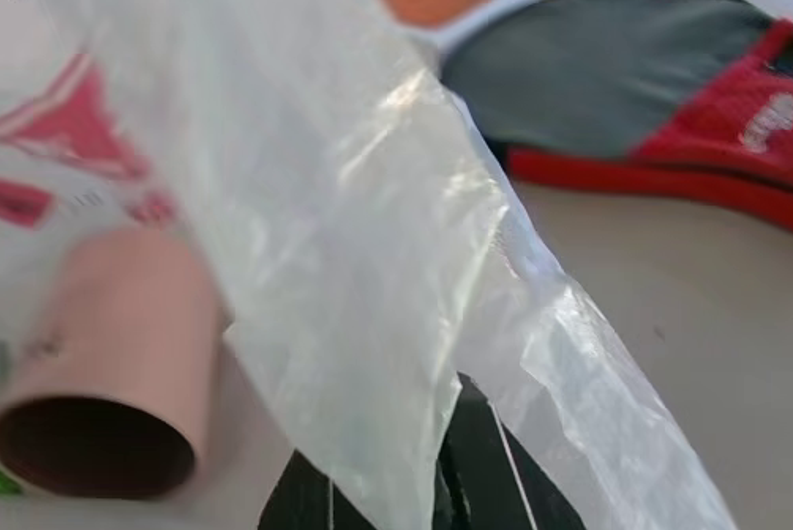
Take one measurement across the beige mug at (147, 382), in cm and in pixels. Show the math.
Real size ≈ 6.9 cm
Edge pixels: (39, 331), (208, 412)
Size in the image = √((208 - 39)² + (412 - 331)²) = 187 px
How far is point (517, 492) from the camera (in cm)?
6.3
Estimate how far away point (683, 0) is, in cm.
37.3
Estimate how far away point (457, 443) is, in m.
0.067
